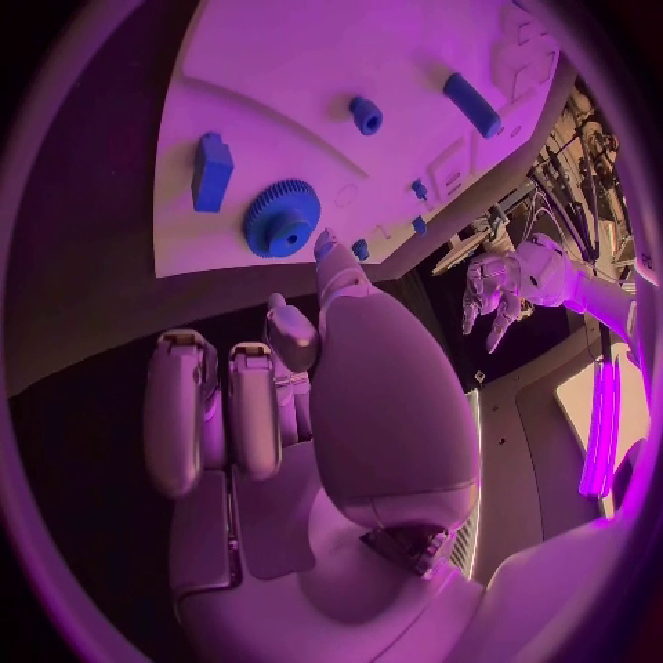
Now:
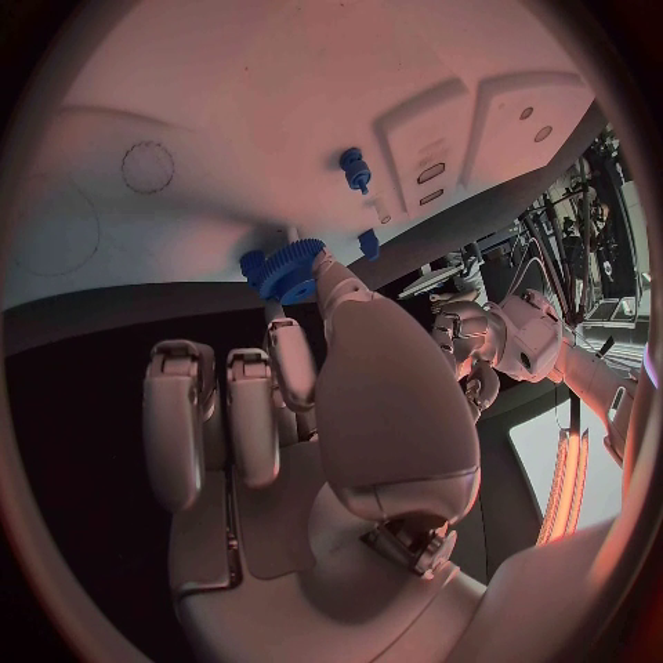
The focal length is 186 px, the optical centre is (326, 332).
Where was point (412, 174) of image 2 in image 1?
[443, 182]
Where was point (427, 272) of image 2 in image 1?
[457, 243]
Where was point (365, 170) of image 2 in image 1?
[424, 189]
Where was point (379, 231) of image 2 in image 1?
[424, 216]
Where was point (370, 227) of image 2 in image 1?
[420, 215]
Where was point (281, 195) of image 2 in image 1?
[384, 205]
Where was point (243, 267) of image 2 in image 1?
[357, 248]
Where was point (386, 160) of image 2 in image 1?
[430, 179]
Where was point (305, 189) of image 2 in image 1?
[395, 201]
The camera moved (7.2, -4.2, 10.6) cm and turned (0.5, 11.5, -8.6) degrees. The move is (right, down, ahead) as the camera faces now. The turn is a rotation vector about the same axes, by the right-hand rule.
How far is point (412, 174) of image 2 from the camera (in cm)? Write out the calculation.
Match in image 1: (443, 182)
Lens distortion: too large to triangulate
Estimated depth ≈ 10.3 cm
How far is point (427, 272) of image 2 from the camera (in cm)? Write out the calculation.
Match in image 1: (457, 243)
Lens distortion: too large to triangulate
Estimated depth ≈ 133.8 cm
